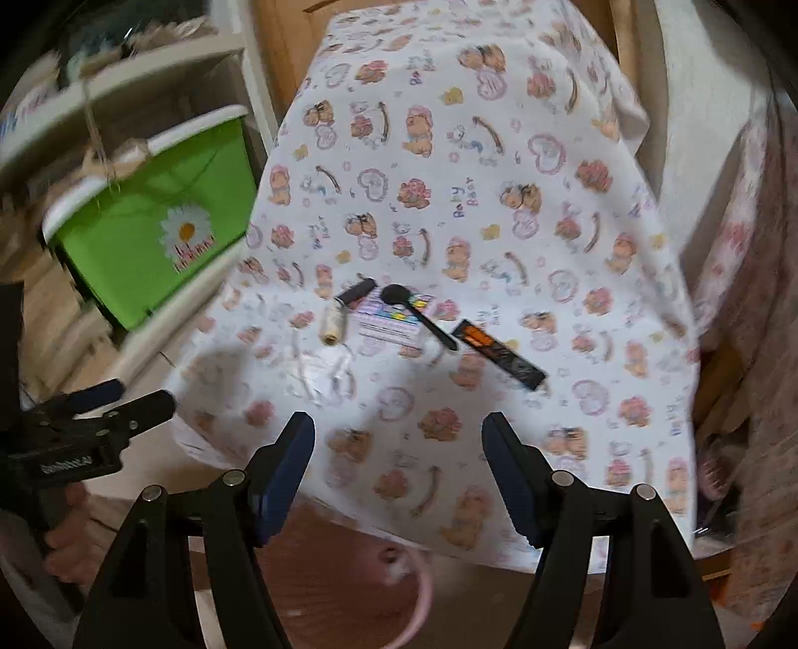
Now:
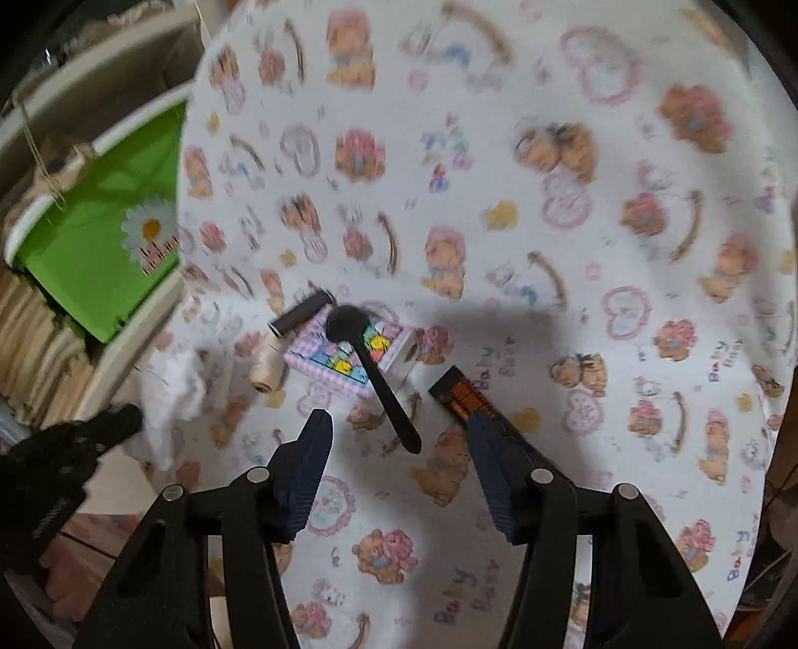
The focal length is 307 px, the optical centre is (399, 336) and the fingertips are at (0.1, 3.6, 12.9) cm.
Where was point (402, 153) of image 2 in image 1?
[440, 195]
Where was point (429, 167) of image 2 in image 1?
[454, 204]
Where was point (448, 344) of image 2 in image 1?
[457, 310]
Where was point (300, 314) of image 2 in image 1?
[356, 293]
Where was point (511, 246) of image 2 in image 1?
[496, 249]
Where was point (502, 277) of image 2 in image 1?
[490, 267]
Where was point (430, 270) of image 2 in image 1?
[448, 263]
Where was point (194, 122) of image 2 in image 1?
[284, 147]
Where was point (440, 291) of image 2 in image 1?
[453, 277]
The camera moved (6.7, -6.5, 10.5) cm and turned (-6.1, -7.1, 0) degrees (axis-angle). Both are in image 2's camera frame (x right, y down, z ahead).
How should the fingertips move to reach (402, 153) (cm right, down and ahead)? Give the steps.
Match in image 1: (440, 195)
Lens distortion: too large to triangulate
Depth by eye: about 13.3 cm
Right of the camera: about 0.2 cm
Down from the camera: about -9.1 cm
From the fingertips = (right, down, depth) - fingertips = (0.2, -9.1, 13.3) - (0.1, 3.6, 12.9) = (0.1, -12.7, 0.4) cm
Between the fingers? no
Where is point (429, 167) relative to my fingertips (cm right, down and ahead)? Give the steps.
Match in image 1: (454, 204)
Lens distortion: significant, but it mostly cancels in the depth
Without the rotation = (454, 204) rotated by (6.1, 7.1, 0) degrees = (499, 158)
Parallax in x = 499 - 429 = 70 px
Pixels from centre = 499 - 399 = 100 px
Depth = (focal length * move right - pixels from centre * move ahead) / parallax = (307 * 6.7 - 100 * 10.5) / 70 = (2056.9 - 1050) / 70 = 1006.9 / 70 = 14.4 cm
Right of the camera: about 1.6 cm
Down from the camera: about -8.9 cm
From the fingertips = (right, down, depth) - fingertips = (1.6, -8.9, 14.4) - (0.1, 3.6, 12.9) = (1.5, -12.5, 1.5) cm
Between the fingers? no
